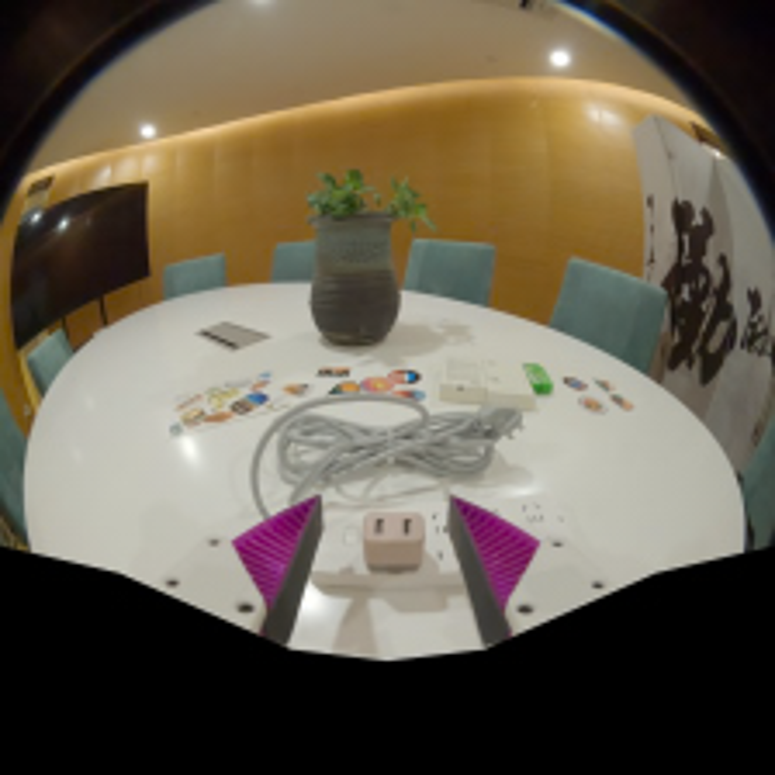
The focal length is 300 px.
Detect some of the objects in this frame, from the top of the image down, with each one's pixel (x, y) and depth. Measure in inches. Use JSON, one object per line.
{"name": "green object", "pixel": [344, 198], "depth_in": 19.1}
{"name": "teal chair", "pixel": [292, 261], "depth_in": 66.3}
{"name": "teal chair", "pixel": [465, 271], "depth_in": 53.6}
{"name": "teal chair", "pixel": [185, 278], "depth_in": 60.7}
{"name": "dark ceramic vase", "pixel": [354, 292], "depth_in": 22.2}
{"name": "teal chair", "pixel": [617, 313], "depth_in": 33.6}
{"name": "gray notebook", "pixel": [233, 337], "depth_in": 28.4}
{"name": "green object", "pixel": [541, 382], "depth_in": 18.3}
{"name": "white power strip", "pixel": [475, 382], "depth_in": 17.6}
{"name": "colorful sticker", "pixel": [378, 385], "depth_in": 19.5}
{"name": "gray coiled cable", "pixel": [309, 451], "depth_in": 13.4}

